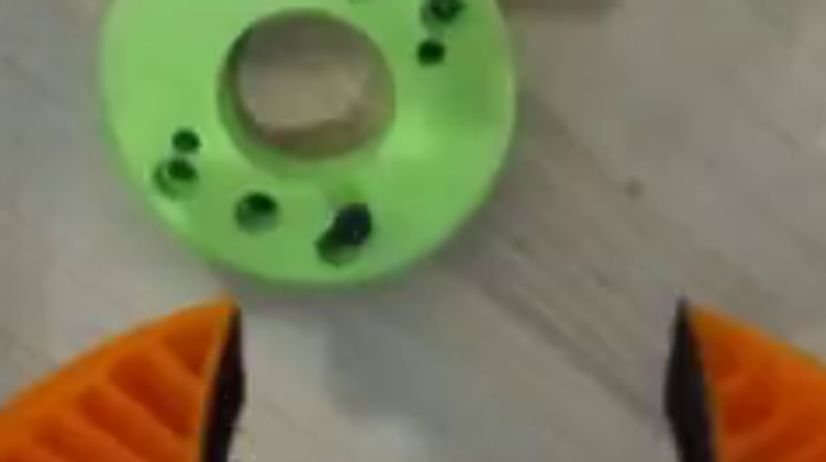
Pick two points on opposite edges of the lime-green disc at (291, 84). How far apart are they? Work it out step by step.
True size ≈ 8.8 cm
Endpoints: (103, 84), (516, 84)
Size in the image = 516 - 103 = 413 px
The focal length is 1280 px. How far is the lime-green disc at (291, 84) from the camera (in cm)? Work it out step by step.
Depth = focal length * true size / size in the image = 1280 * 8.8 / 413 = 27.3 cm
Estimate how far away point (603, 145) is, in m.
0.299
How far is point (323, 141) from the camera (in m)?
0.295
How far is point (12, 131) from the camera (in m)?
0.294
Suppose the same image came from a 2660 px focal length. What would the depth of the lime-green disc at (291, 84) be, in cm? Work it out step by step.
Depth = focal length * true size / size in the image = 2660 * 8.8 / 413 = 56.7 cm
